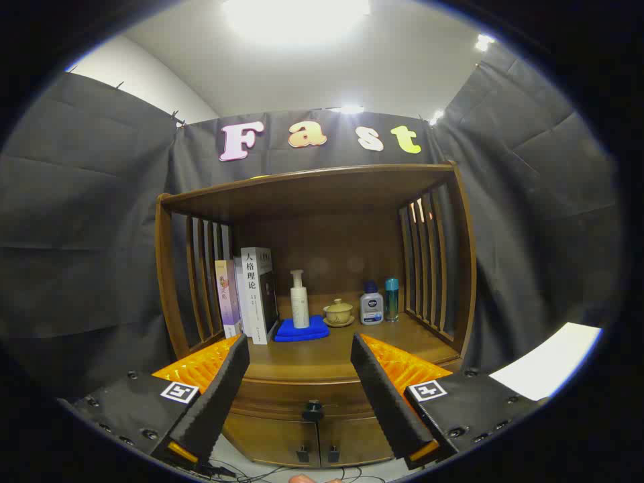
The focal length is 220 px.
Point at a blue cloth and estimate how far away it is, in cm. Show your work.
Pixel: (290, 334)
Edges: (277, 331), (327, 325)
Span in the image = sqrt((327 - 277)^2 + (331 - 325)^2) = 50 px
Real span: about 12.3 cm
Depth = focal length * real span / span in the image = 220 * 12.3 / 50 = 54.1 cm
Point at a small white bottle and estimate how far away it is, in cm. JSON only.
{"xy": [296, 292], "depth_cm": 56.2}
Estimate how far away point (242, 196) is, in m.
0.393
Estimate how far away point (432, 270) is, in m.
0.426
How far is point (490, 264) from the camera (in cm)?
77.7
